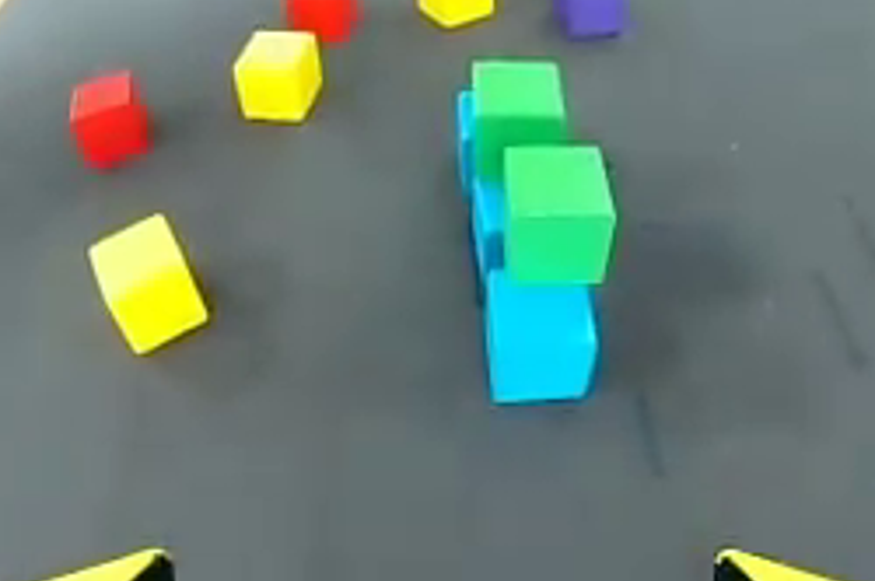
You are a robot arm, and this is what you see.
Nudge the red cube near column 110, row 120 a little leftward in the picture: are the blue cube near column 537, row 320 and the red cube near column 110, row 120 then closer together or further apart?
further apart
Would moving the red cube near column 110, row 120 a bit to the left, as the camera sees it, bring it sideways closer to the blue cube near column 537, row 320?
no
